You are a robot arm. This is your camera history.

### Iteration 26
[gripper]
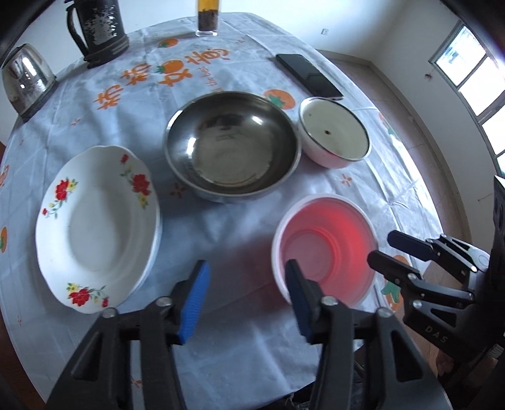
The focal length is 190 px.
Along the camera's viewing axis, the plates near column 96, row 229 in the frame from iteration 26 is 6.6 inches out.
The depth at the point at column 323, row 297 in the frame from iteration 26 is 3.0 inches.

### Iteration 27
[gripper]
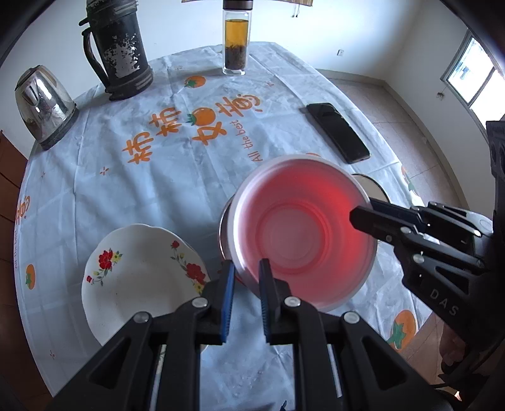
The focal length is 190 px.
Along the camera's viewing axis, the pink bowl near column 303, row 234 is 6.9 inches out.

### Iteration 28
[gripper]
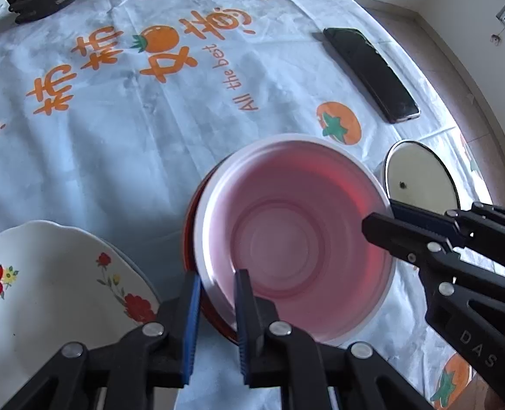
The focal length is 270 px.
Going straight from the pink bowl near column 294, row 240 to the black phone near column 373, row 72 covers 10.3 inches.
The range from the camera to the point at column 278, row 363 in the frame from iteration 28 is 2.7 inches.
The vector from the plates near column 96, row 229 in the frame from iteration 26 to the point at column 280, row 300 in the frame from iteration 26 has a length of 8.5 inches.
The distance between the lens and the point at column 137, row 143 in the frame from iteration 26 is 8.5 inches.
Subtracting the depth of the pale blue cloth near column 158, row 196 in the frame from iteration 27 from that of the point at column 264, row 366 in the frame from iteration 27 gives -2.8 inches.
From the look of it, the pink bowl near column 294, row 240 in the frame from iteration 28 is 7.1 inches from the camera.
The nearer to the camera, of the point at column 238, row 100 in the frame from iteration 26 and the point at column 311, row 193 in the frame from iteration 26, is the point at column 238, row 100 in the frame from iteration 26.
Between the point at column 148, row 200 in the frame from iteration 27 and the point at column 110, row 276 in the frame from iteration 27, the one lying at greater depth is the point at column 148, row 200 in the frame from iteration 27.
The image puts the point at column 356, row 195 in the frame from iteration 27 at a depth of 5.5 inches.
